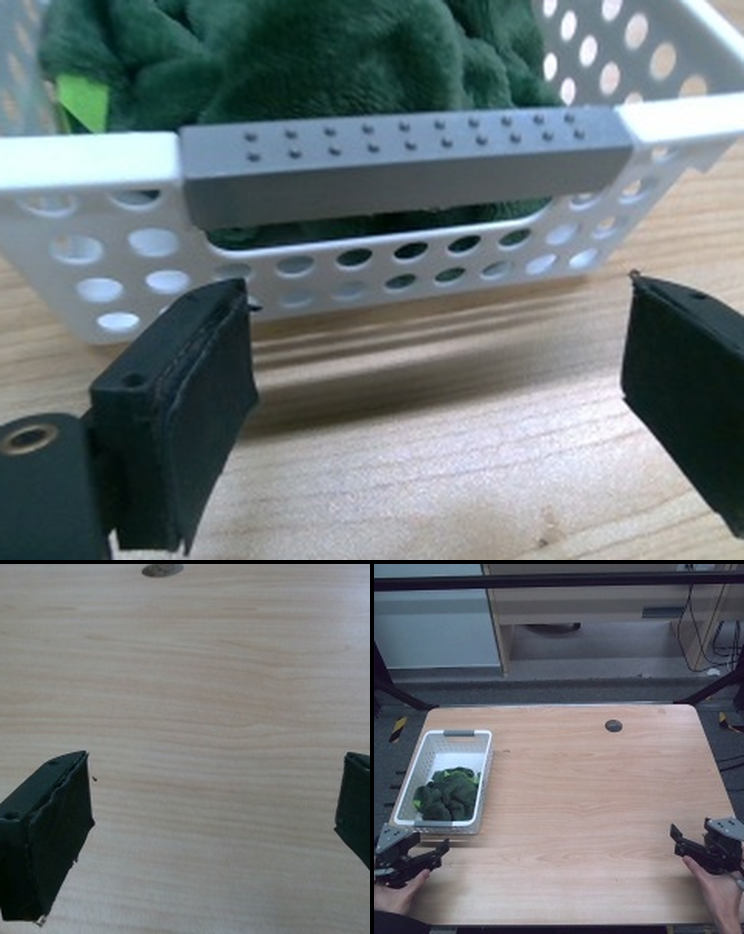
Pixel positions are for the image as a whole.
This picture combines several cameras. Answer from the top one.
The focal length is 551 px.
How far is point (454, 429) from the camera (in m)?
0.143
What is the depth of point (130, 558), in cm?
11.4
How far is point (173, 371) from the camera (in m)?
0.070
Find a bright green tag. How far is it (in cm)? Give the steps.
Position in the image: (84, 97)
Endpoints: (82, 77), (82, 122)
Size in pixels = 122 − 77 = 45 px
Actual size ≈ 1.3 cm
Depth = focal length × actual size ÷ size in pixels = 551 × 1.3 ÷ 45 = 15.9 cm
